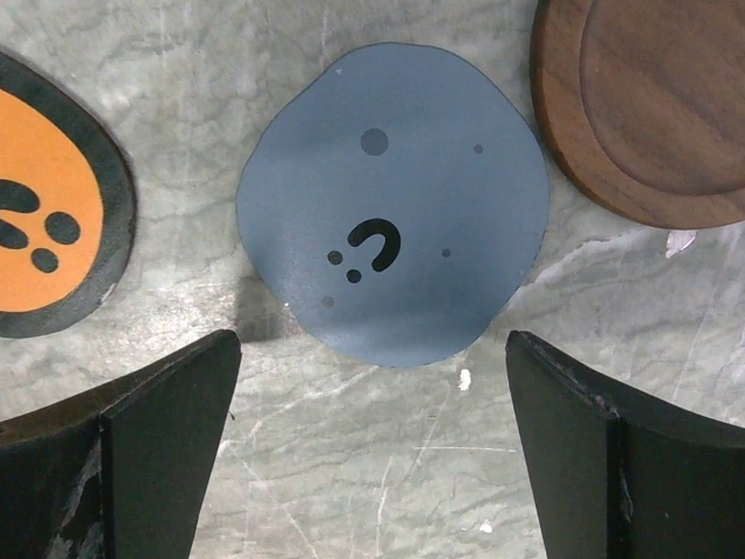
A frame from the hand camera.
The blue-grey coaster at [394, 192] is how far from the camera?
The blue-grey coaster at [394, 192] sits about 13.5 centimeters away.

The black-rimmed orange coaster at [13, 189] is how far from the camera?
The black-rimmed orange coaster at [13, 189] sits about 13.5 centimeters away.

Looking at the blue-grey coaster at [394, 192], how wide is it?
Approximately 8.4 centimeters.

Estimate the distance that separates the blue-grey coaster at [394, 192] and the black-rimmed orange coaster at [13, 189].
Close to 10.2 centimeters.

